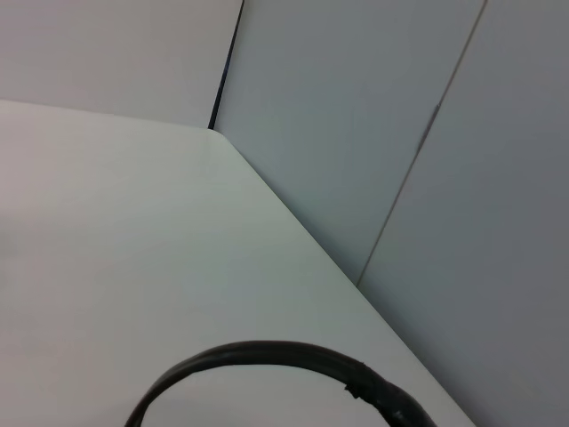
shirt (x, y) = no shirt in view
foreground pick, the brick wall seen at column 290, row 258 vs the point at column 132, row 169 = brick wall not visible
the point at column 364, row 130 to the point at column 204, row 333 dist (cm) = 27.8
